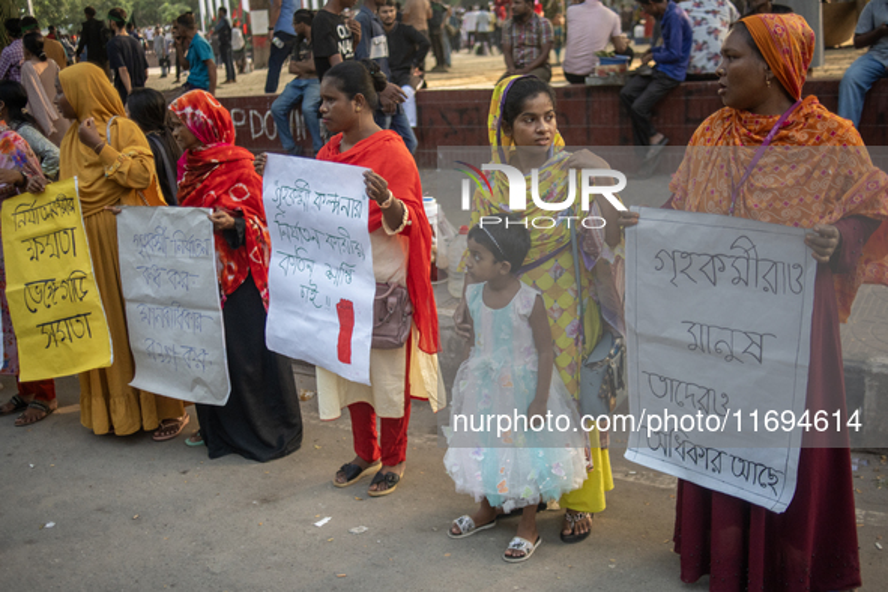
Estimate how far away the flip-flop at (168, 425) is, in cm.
477.3
